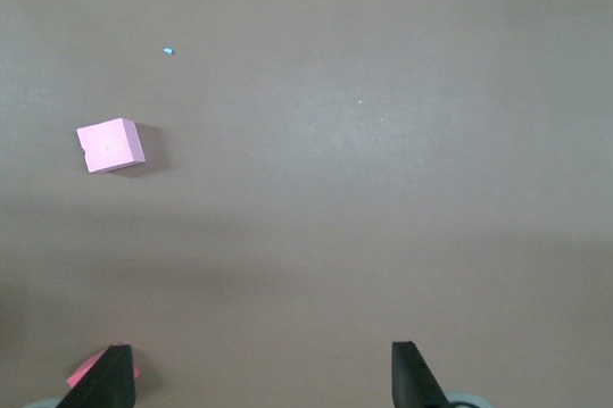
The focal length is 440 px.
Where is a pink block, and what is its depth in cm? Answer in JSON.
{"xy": [112, 143], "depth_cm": 58.1}
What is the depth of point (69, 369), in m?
0.657
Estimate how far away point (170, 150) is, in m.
0.642
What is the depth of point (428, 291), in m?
0.670
